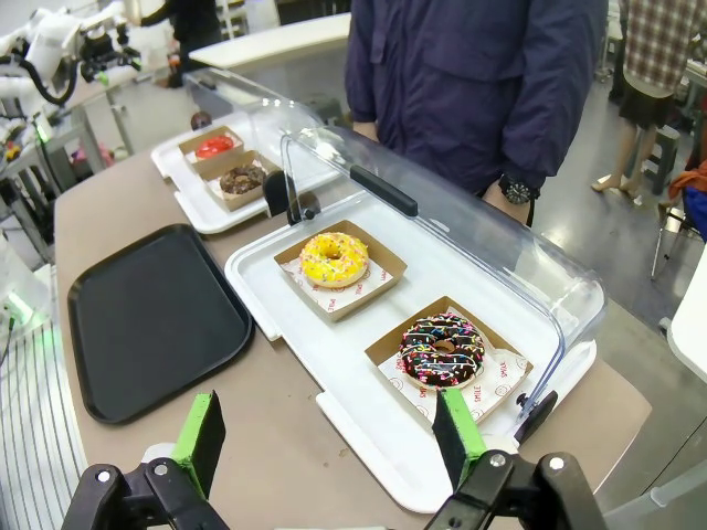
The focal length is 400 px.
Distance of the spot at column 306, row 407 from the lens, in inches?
16.4 inches
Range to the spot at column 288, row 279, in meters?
0.540 meters
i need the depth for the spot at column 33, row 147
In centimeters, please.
112.3 centimeters
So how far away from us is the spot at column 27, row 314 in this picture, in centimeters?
71.6 centimeters
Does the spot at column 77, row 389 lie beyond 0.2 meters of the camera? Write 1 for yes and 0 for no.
1
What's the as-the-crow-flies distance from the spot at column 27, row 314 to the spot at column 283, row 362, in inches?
29.0 inches
